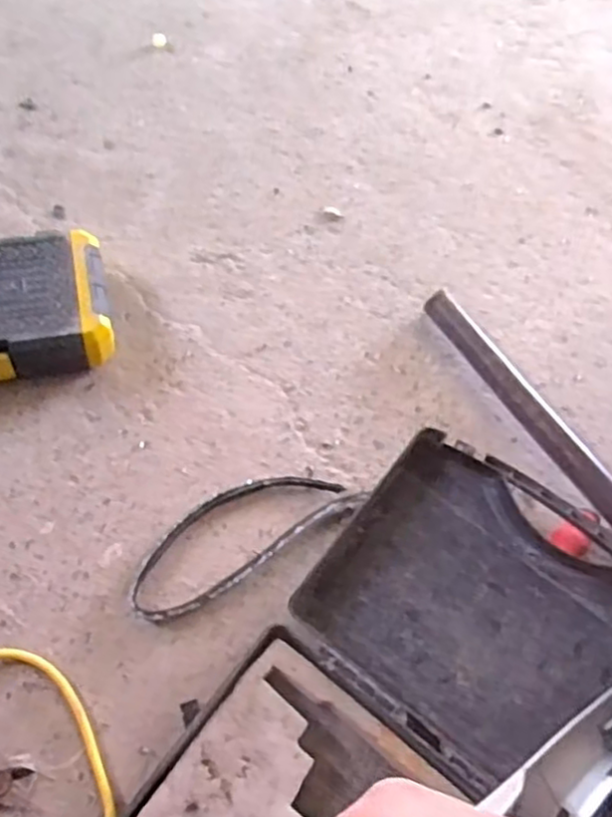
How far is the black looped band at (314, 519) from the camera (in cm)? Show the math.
Edges: (135, 613), (340, 484)
True span ≈ 22.7 cm
Span in pixels = sqrt((340 - 135)^2 + (613 - 484)^2) = 242 px
Focal length ≈ 690 px
Distance = focal length * true span / span in pixels = 690 * 22.7 / 242 = 64.7 cm
